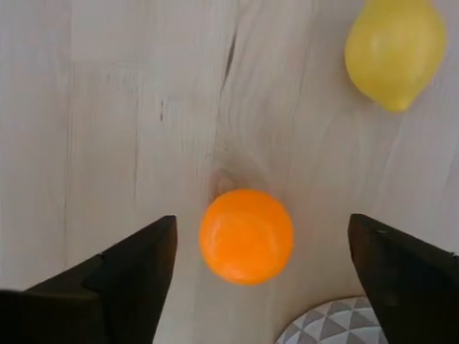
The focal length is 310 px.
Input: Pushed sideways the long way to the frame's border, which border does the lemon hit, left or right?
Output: left
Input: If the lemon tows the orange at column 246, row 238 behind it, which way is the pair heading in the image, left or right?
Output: right
